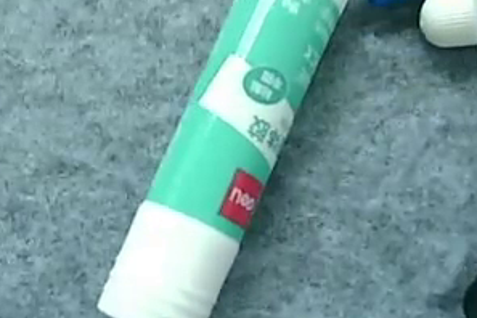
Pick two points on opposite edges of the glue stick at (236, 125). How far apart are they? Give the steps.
True size ≈ 1.8 cm
Opposite edges: (189, 104), (281, 145)
Apparent size = √((281 − 189)² + (145 − 104)²) = 101 px
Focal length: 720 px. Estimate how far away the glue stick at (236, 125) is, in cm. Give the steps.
Depth = focal length × true size ÷ apparent size = 720 × 1.8 ÷ 101 = 12.8 cm
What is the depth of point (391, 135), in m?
0.140
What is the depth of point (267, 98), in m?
0.125
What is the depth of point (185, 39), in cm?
14.9
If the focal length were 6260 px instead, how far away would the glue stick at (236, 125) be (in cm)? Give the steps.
Depth = focal length × true size ÷ apparent size = 6260 × 1.8 ÷ 101 = 111.6 cm
